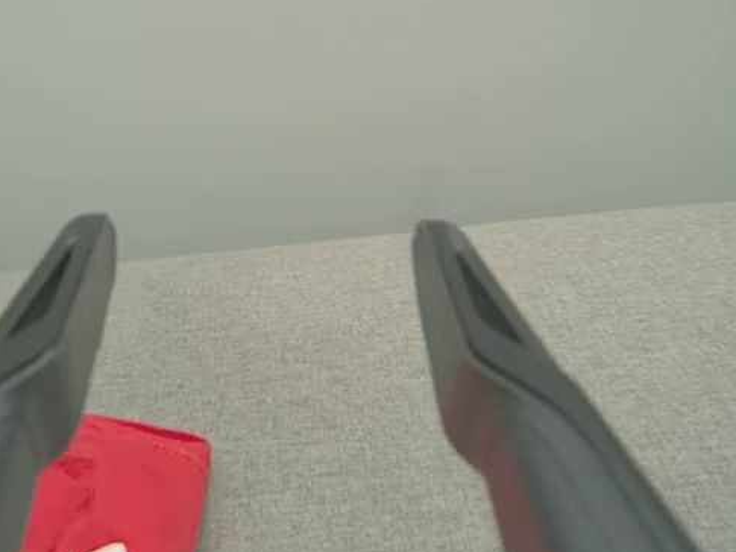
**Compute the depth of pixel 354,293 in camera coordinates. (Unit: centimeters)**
35.7 cm

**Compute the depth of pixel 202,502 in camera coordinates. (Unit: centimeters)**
23.5 cm

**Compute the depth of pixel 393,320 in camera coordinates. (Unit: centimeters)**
33.6 cm

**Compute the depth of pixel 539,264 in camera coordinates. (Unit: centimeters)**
38.1 cm

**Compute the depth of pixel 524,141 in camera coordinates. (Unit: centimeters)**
57.8 cm

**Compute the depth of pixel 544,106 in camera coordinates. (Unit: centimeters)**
56.3 cm

